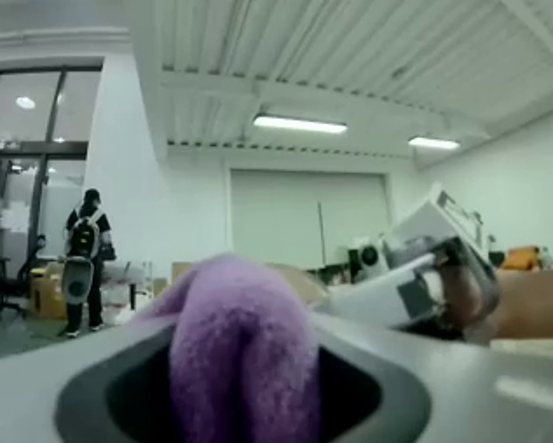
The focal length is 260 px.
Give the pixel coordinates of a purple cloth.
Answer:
(245,377)

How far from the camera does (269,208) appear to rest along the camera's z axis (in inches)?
188.15

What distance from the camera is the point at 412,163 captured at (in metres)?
6.250

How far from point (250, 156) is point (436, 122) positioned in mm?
3160

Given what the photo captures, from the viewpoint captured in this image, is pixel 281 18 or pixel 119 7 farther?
pixel 119 7

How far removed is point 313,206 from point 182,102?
10.382 ft

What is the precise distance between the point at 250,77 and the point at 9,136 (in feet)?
14.677

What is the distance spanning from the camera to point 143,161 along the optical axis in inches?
150.89

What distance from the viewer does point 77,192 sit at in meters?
3.536

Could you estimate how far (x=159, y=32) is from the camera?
1576 mm

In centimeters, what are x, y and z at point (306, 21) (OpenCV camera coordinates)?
(29.9, -161.7, 180.2)

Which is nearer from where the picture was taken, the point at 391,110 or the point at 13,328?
the point at 13,328

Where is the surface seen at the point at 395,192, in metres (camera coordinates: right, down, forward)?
(2.711, -0.603, 5.874)

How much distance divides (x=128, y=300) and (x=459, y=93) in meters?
5.221

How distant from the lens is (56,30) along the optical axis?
284.6 cm

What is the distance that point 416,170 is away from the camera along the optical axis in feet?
20.565

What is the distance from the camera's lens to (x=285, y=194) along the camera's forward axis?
493.3 cm

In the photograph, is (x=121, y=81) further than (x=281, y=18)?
Yes
